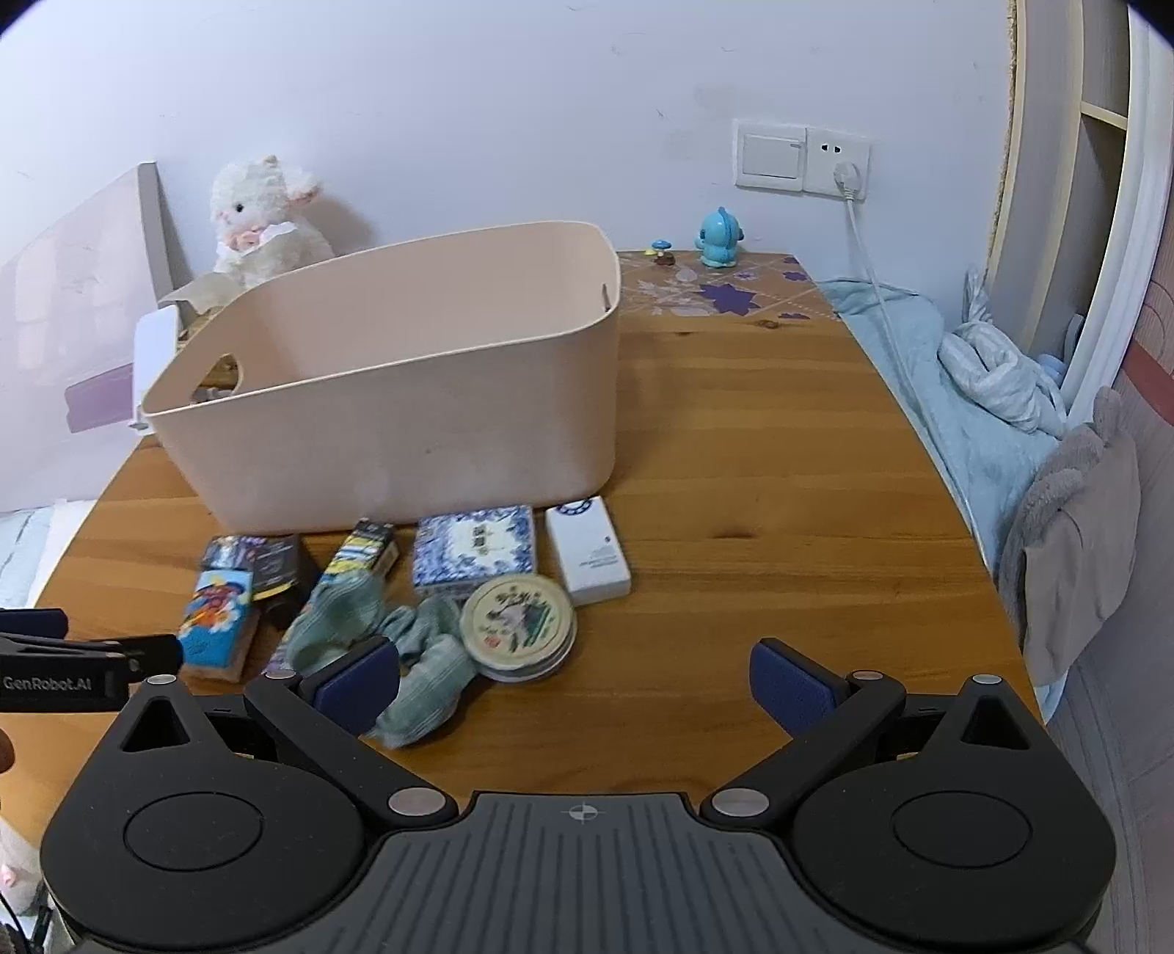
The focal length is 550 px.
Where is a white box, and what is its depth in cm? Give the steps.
Location: (588, 548)
Endpoints: (557, 562), (618, 541)
Apparent size = sqrt((618 - 557)^2 + (562 - 541)^2) = 65 px
Real size ≈ 3.3 cm
Distance from the camera = focal length * real size / apparent size = 550 * 3.3 / 65 = 27.9 cm
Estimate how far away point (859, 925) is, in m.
0.036
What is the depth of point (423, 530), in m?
0.289
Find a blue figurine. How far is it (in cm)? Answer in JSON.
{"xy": [717, 236], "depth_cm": 53.9}
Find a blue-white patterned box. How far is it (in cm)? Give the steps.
Location: (475, 552)
Endpoints: (413, 561), (534, 547)
Apparent size = sqrt((534 - 413)^2 + (561 - 547)^2) = 122 px
Real size ≈ 6.4 cm
Distance from the camera = focal length * real size / apparent size = 550 * 6.4 / 122 = 28.9 cm
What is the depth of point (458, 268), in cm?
38.3
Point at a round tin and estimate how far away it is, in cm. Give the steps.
Location: (519, 618)
Endpoints: (466, 650), (571, 604)
Apparent size = sqrt((571 - 466)^2 + (650 - 604)^2) = 115 px
Real size ≈ 5.2 cm
Distance from the camera = focal length * real size / apparent size = 550 * 5.2 / 115 = 24.9 cm
